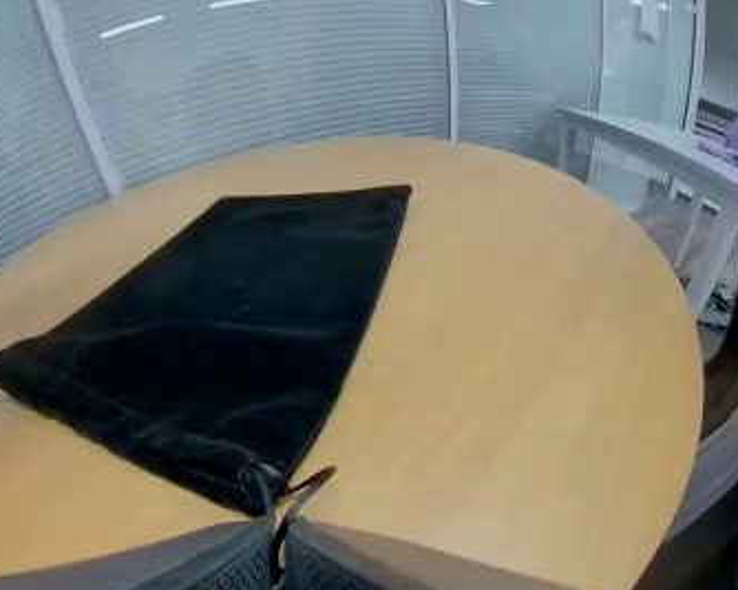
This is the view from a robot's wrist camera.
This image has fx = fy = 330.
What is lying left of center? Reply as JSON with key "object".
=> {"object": "black drawstring bag"}
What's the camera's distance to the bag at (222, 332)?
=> The camera is 0.184 meters from the bag at (222, 332).
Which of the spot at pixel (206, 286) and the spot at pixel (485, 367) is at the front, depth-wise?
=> Should be the spot at pixel (485, 367).
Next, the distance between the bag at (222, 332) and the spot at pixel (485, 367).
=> Just about 0.148 meters.
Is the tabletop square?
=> No, its edge is rounded.
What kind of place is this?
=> It looks like an office or meeting room with glass partitions.
